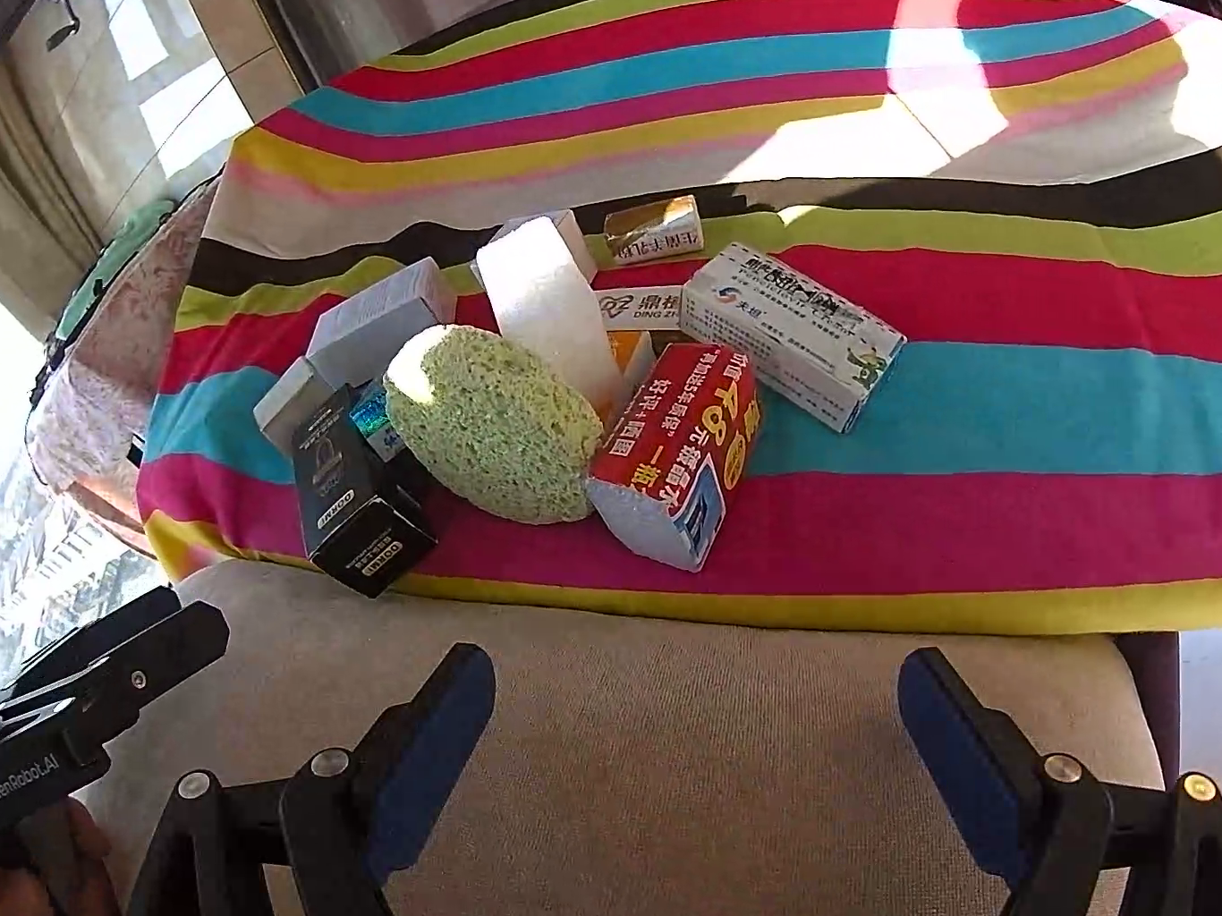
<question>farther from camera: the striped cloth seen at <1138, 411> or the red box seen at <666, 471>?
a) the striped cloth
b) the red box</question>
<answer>a) the striped cloth</answer>
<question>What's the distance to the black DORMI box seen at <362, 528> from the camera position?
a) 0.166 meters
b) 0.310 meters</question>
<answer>a) 0.166 meters</answer>
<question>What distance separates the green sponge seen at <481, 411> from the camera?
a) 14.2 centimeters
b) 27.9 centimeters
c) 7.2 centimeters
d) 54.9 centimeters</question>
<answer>a) 14.2 centimeters</answer>
